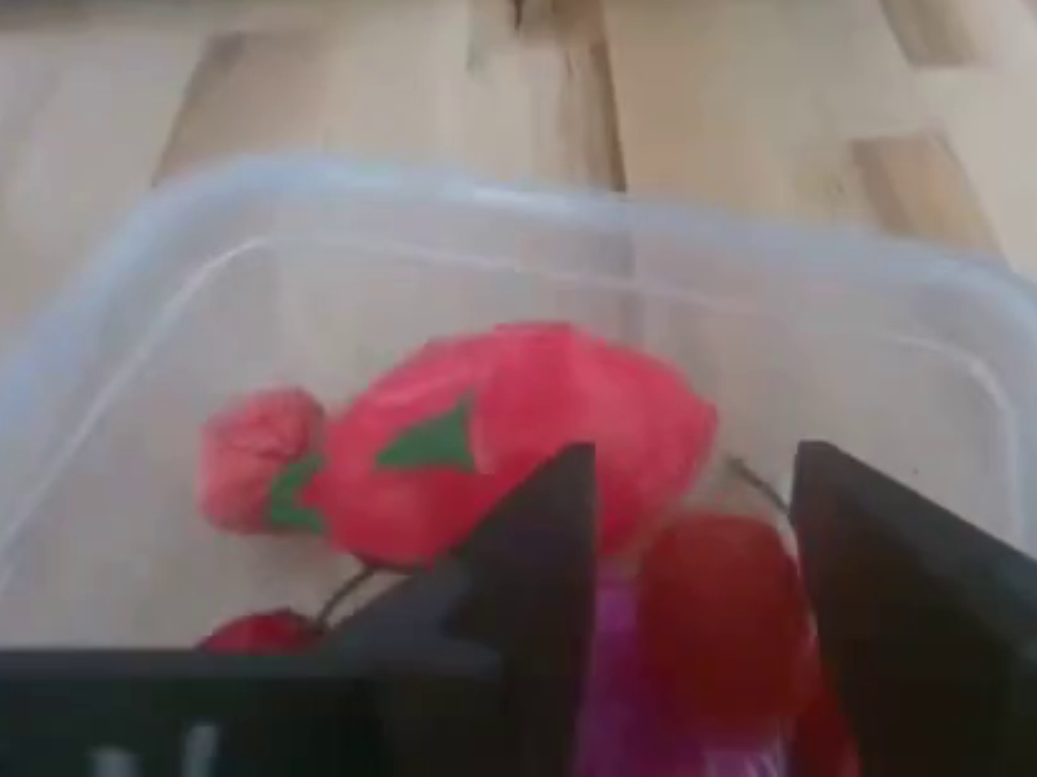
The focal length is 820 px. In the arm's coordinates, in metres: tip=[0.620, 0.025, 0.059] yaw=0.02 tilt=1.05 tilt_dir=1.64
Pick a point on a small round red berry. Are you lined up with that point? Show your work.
Small round red berry: pixel (712, 589)
Where the gripper would land if lowered vertically: (709, 502)
Gap right in the picture ≈ 0.000 m
Gap up in the picture ≈ -0.013 m
Picture right, in the arm's axes = (cos(yaw), sin(yaw)) = (cos(0.02), sin(0.02)) = (1.000, 0.020)
Picture up, in the arm's axes = (-sin(yaw), cos(yaw)) = (-0.020, 1.000)
Move = gap right × picture right + gap up × picture up = 0.000 × (1.000, 0.020) + (-0.013) × (-0.020, 1.000) = (0.000, -0.013) m
Goal = tip + move = (0.620, 0.025) + (0.000, -0.013) = (0.620, 0.012) m
Distance to move = √(0.000² + (-0.013)²) = 0.013 m
Lined up (within 0.02 m)? 0.013 < 0.02, so yes
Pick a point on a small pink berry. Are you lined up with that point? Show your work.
Small pink berry: pixel (261, 462)
Where the gripper would land if lowered vertically: (709, 502)
Gap right in the picture ≈ -0.085 m
Gap up in the picture ≈ 0.024 m
Picture right, in the arm's axes = (cos(yaw), sin(yaw)) = (cos(0.02), sin(0.02)) = (1.000, 0.020)
Picture up, in the arm's axes = (-sin(yaw), cos(yaw)) = (-0.020, 1.000)
Move = gap right × picture right + gap up × picture up = -0.085 × (1.000, 0.020) + 0.024 × (-0.020, 1.000) = (-0.085, 0.022) m
Goal = tip + move = (0.620, 0.025) + (-0.085, 0.022) = (0.535, 0.047) m
Distance to move = √((-0.085)² + 0.022²) = 0.088 m
Lined up (within 0.02 m)? 0.088 ≥ 0.02, so no
